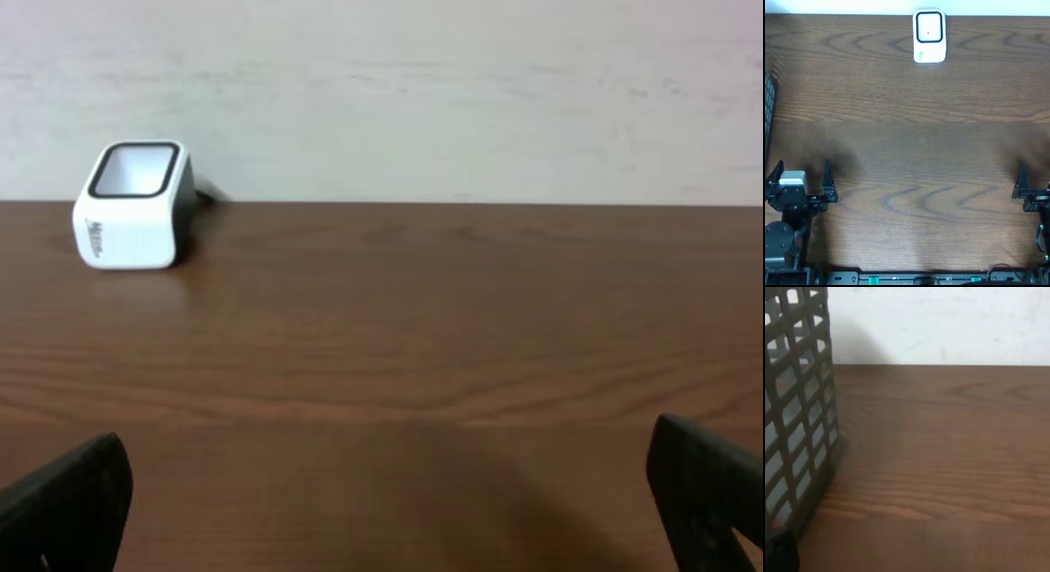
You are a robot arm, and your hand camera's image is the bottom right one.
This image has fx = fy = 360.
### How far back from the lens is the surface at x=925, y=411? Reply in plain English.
I'd say 48.0 cm.

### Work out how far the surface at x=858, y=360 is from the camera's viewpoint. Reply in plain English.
It's roughly 63.4 cm from the lens.

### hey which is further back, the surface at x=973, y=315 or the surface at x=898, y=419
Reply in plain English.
I'd go with the surface at x=973, y=315.

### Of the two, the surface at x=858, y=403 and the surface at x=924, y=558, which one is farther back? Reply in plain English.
The surface at x=858, y=403 is deeper.

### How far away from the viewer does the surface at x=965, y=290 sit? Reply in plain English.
Close to 53.7 cm.

